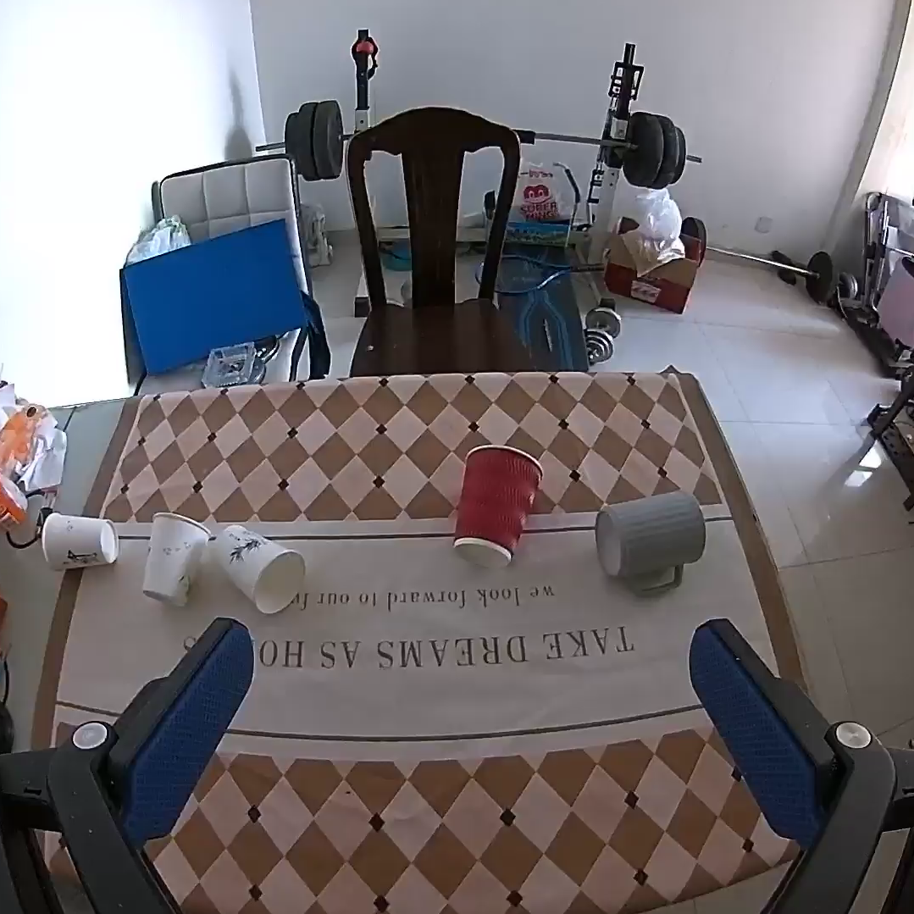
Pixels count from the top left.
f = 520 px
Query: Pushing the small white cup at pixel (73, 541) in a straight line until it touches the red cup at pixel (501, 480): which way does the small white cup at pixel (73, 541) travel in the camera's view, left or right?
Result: right
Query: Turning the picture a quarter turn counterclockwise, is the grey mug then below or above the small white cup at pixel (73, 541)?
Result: above
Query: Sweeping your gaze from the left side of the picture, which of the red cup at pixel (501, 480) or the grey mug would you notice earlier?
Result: the red cup
